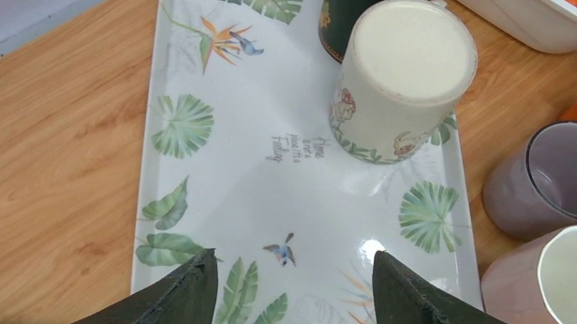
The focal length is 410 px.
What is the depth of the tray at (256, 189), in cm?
39.2
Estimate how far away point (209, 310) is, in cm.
13.1
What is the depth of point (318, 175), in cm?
39.8
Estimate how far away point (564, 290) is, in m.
0.321
